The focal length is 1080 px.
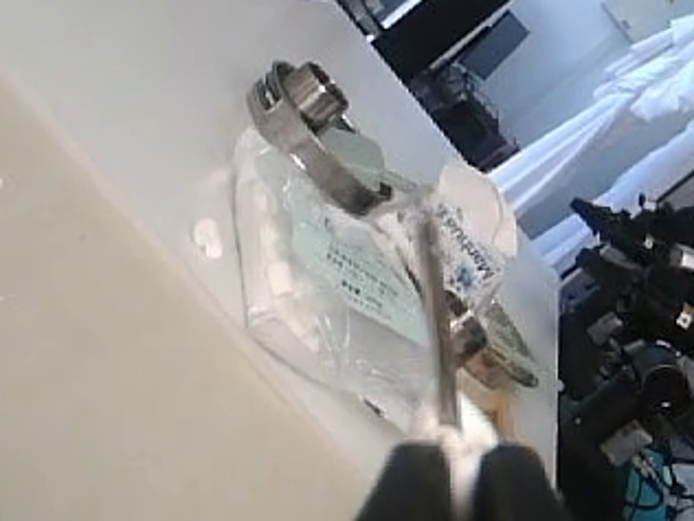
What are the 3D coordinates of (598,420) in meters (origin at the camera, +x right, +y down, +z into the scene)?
(0.331, 0.212, 1.408)

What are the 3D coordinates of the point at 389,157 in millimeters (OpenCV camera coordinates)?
(67, -161, 1683)

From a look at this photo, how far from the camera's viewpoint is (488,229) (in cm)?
115.4

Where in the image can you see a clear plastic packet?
(337,267)

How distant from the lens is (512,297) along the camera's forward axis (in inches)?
65.17

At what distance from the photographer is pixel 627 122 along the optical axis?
3.50 meters

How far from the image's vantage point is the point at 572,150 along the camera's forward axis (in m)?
3.54

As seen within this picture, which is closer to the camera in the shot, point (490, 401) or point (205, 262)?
point (205, 262)

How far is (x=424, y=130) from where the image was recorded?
2123mm

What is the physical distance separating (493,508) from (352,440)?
2.451 ft

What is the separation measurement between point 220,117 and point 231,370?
417 mm

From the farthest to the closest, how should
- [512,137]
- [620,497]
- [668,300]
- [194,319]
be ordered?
[512,137] → [620,497] → [668,300] → [194,319]

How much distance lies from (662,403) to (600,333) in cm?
56.8

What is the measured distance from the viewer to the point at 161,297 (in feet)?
2.53

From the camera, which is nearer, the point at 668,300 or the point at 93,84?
the point at 93,84

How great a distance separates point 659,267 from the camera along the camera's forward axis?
1.38 m

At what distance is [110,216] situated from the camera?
0.80 m

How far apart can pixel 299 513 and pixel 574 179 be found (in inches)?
125.64
